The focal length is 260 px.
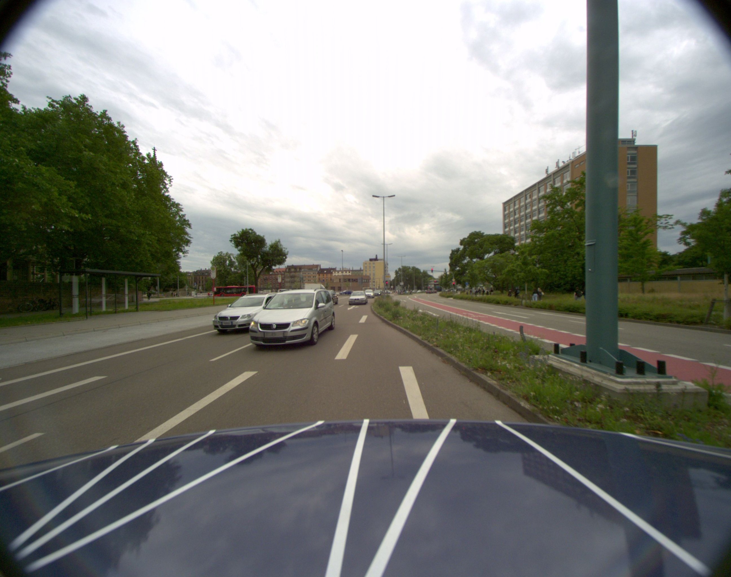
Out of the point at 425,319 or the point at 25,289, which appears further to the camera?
the point at 25,289

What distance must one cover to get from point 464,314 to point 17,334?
21.6 m

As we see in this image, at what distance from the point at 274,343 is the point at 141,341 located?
681 centimetres

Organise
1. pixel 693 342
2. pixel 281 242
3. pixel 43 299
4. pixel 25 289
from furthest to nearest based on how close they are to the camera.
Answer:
1. pixel 281 242
2. pixel 43 299
3. pixel 25 289
4. pixel 693 342

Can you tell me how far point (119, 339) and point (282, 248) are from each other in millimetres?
34284

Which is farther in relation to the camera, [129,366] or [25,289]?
[25,289]

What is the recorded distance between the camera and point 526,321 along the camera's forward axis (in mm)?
13808

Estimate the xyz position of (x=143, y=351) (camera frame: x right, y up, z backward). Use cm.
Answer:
(-690, -185, -794)

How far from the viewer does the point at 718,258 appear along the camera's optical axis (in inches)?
403

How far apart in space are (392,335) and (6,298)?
1055 inches

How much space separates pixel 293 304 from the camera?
8.75 m

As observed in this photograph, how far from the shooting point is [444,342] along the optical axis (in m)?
6.97

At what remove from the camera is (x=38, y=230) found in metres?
17.7

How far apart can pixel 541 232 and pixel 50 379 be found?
45.6m

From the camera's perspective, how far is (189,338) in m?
9.95

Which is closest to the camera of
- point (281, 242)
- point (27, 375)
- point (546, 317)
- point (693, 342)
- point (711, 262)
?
point (27, 375)

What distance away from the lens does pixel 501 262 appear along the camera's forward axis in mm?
46187

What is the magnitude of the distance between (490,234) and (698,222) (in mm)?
74020

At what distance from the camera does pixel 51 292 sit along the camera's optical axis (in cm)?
2132

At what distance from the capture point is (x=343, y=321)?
13.5 metres

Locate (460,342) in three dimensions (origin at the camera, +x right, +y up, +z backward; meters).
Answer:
(2.57, -1.40, -7.02)

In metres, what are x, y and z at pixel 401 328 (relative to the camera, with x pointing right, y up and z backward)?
(1.29, -1.41, -9.70)

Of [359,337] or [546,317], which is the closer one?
[359,337]
